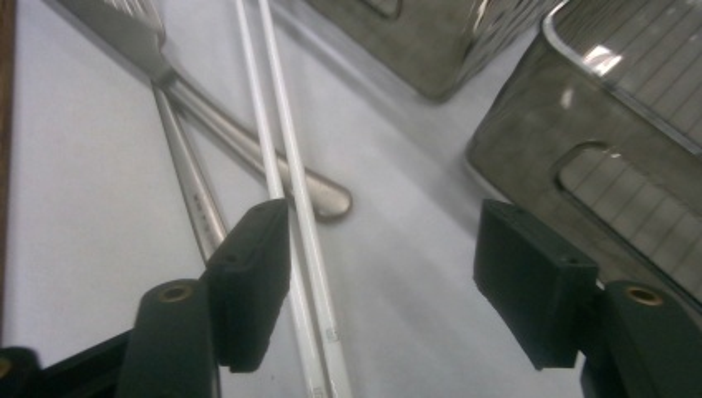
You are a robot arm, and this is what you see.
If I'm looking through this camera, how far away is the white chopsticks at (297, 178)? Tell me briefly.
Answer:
Roughly 0.169 meters.
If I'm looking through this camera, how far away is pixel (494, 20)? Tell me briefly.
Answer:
Roughly 0.149 meters.
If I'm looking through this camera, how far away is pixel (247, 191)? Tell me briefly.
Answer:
Roughly 0.169 meters.
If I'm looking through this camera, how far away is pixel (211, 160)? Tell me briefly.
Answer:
Roughly 0.174 meters.
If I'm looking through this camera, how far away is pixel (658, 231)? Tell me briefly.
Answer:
Roughly 0.114 meters.
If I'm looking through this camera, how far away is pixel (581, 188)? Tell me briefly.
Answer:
Roughly 0.127 meters.
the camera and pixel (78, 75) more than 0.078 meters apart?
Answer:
yes
